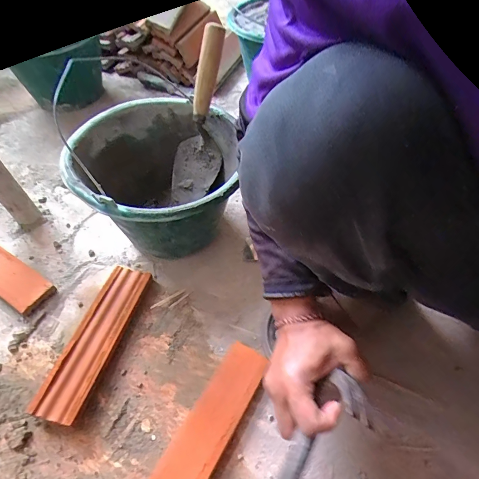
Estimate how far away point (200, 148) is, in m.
0.55
